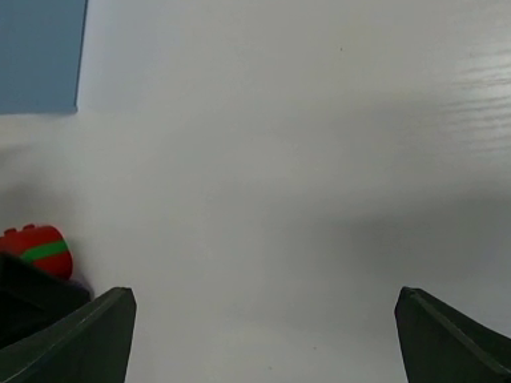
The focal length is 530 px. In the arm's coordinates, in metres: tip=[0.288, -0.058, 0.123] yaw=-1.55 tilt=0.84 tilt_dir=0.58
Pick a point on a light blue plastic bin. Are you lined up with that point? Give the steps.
Light blue plastic bin: at (3, 60)
Going straight down, the gripper lands at: (406, 225)
Gap right in the image ≈ -0.226 m
Gap up in the image ≈ 0.090 m
Image right, in the arm's axes = (cos(yaw), sin(yaw)) = (cos(-1.55), sin(-1.55)) = (0.021, -1.000)
Image up, in the arm's axes = (-sin(yaw), cos(yaw)) = (1.000, 0.021)
Move = gap right · image right + gap up · image up = -0.226 · (0.021, -1.000) + 0.090 · (1.000, 0.021) = (0.085, 0.228) m
New position = tip + move = (0.288, -0.058) + (0.085, 0.228) = (0.373, 0.170) m
Length of the move = √(0.085² + 0.228²) = 0.243 m
Lined up (within 0.02 m)? 0.243 ≥ 0.02, so no
